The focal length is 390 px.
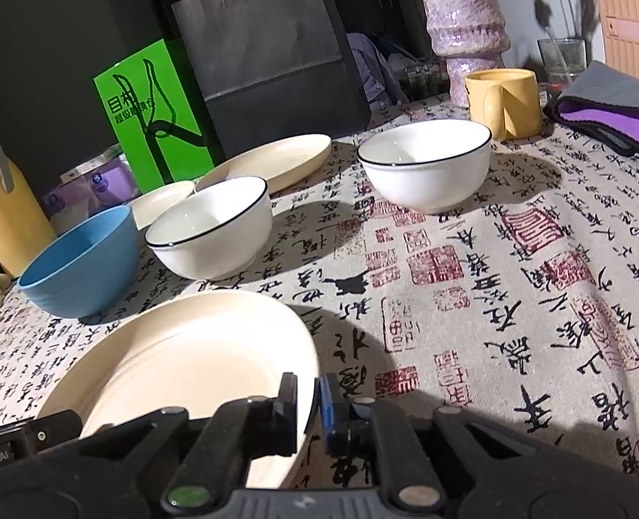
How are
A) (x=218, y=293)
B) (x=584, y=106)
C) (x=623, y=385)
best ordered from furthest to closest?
(x=584, y=106), (x=218, y=293), (x=623, y=385)

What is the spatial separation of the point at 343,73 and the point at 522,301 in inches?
19.08

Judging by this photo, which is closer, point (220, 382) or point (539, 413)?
point (539, 413)

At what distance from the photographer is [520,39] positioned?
973 millimetres

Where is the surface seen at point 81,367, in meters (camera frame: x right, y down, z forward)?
(-0.152, 0.067, 0.210)

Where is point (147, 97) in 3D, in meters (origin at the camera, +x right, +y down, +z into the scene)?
(-0.314, -0.308, 0.635)

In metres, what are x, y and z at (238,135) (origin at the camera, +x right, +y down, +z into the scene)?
(-0.143, -0.224, 0.667)

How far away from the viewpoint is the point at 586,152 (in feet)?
1.166

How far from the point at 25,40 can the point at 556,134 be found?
3.672 meters

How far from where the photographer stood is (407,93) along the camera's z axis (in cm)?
193.1

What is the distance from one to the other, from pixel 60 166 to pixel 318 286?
3.444 meters

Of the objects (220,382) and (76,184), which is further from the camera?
(76,184)

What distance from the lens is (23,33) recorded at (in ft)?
7.050

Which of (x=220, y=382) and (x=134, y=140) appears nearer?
(x=220, y=382)

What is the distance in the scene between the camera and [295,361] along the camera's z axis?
172mm

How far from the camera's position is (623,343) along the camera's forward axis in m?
0.157

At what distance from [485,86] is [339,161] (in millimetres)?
219

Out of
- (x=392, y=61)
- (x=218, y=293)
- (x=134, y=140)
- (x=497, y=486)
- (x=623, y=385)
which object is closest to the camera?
(x=497, y=486)

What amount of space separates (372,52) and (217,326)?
1254 millimetres

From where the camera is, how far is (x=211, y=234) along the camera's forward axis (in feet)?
0.924

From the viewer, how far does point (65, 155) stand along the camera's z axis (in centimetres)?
273.9

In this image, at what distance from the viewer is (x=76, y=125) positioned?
103.70 inches

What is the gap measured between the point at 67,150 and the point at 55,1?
1331mm
